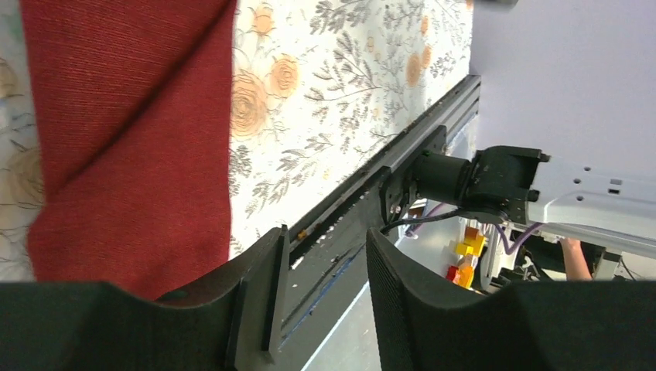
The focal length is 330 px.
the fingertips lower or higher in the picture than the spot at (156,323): higher
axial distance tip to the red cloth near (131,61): 0.055 m
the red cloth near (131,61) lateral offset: left: 0.085 m
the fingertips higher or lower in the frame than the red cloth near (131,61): lower
